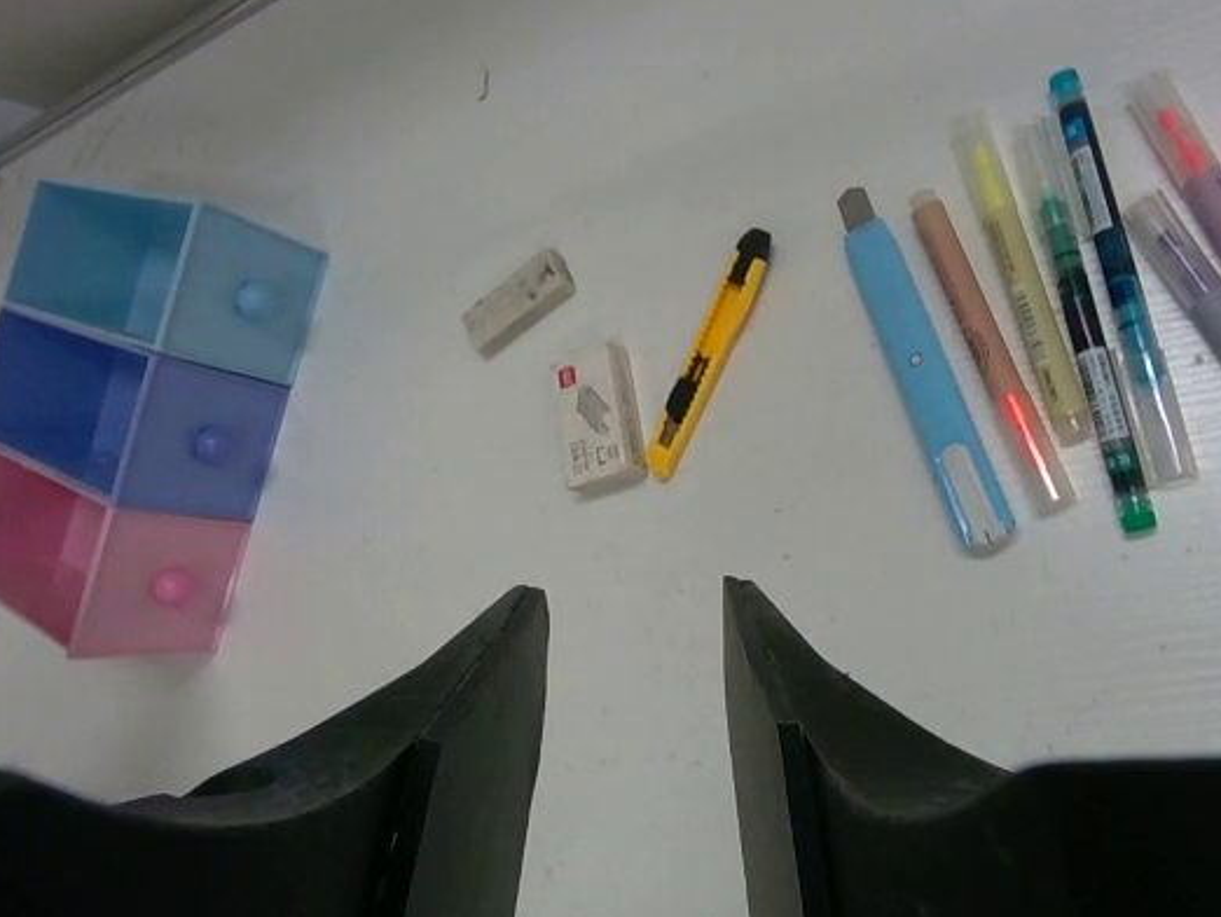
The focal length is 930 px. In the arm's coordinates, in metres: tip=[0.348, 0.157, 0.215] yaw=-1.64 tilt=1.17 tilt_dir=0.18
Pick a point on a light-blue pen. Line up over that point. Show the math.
Light-blue pen: at (971, 490)
Going straight down, the gripper lands at: (936, 649)
Gap right in the image ≈ 0.018 m
Gap up in the image ≈ 0.050 m
Image right, in the arm's axes = (cos(yaw), sin(yaw)) = (cos(-1.64), sin(-1.64)) = (-0.069, -0.998)
Image up, in the arm's axes = (-sin(yaw), cos(yaw)) = (0.998, -0.069)
Move = gap right × image right + gap up × image up = 0.018 × (-0.069, -0.998) + 0.050 × (0.998, -0.069) = (0.049, -0.021) m
New position = tip + move = (0.348, 0.157) + (0.049, -0.021) = (0.397, 0.136) m
Length of the move = √(0.049² + (-0.021)²) = 0.053 m
Lined up already (within 0.02 m)? 0.053 ≥ 0.02, so no
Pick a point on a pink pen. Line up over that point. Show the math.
Pink pen: at (1168, 125)
Going straight down, the gripper lands at: (936, 649)
Gap right in the image ≈ 0.088 m
Gap up in the image ≈ 0.159 m
Image right, in the arm's axes = (cos(yaw), sin(yaw)) = (cos(-1.64), sin(-1.64)) = (-0.069, -0.998)
Image up, in the arm's axes = (-sin(yaw), cos(yaw)) = (0.998, -0.069)
Move = gap right × image right + gap up × image up = 0.088 × (-0.069, -0.998) + 0.159 × (0.998, -0.069) = (0.153, -0.099) m
New position = tip + move = (0.348, 0.157) + (0.153, -0.099) = (0.501, 0.058) m
Length of the move = √(0.153² + (-0.099)²) = 0.182 m
Lined up already (within 0.02 m)? 0.182 ≥ 0.02, so no
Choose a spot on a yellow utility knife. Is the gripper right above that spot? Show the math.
Yellow utility knife: at (691, 394)
Going straight down, the gripper lands at: (936, 649)
Gap right in the image ≈ -0.084 m
Gap up in the image ≈ 0.100 m
Image right, in the arm's axes = (cos(yaw), sin(yaw)) = (cos(-1.64), sin(-1.64)) = (-0.069, -0.998)
Image up, in the arm's axes = (-sin(yaw), cos(yaw)) = (0.998, -0.069)
Move = gap right × image right + gap up × image up = -0.084 × (-0.069, -0.998) + 0.100 × (0.998, -0.069) = (0.106, 0.077) m
New position = tip + move = (0.348, 0.157) + (0.106, 0.077) = (0.454, 0.234) m
Length of the move = √(0.106² + 0.077²) = 0.131 m
Lined up (within 0.02 m)? 0.131 ≥ 0.02, so no
